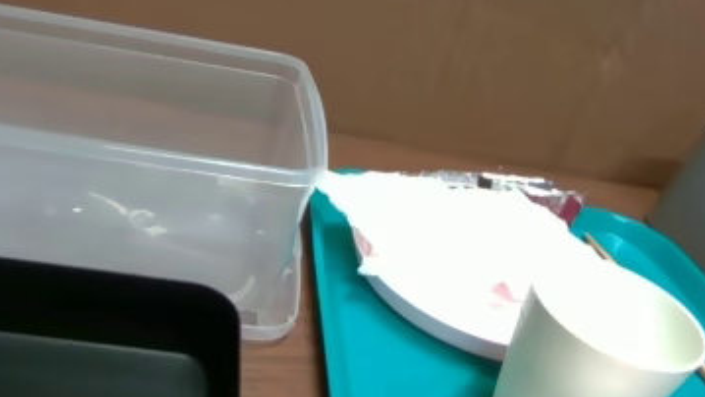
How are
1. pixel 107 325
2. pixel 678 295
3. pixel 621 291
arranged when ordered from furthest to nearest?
pixel 678 295, pixel 621 291, pixel 107 325

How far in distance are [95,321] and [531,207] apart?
291mm

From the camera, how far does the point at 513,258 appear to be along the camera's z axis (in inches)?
17.40

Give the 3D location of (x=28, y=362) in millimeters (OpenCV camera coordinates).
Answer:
(-156, 79, 288)

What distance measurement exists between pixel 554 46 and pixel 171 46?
361mm

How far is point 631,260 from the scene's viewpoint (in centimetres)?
53.7

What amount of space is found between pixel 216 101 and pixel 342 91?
18.8 centimetres

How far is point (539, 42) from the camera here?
610 millimetres

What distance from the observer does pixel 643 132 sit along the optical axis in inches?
26.44

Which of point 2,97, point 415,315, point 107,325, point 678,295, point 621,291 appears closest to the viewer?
point 107,325

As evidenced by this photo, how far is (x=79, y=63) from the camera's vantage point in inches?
16.74

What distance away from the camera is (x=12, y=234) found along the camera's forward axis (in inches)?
12.13

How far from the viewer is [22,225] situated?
30.7 cm

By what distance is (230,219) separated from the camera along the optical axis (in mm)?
314

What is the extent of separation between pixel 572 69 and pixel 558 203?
0.214 meters

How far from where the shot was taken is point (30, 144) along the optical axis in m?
0.273

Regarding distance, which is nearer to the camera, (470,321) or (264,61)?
(470,321)

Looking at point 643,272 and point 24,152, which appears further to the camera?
point 643,272

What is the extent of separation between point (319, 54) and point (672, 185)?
334mm

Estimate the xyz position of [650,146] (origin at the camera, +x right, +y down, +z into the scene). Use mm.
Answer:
(293, -52, 681)

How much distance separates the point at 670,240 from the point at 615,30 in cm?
19.6

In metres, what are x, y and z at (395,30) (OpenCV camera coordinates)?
(0.037, -0.152, 0.590)

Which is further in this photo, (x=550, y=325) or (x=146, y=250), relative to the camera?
(x=146, y=250)
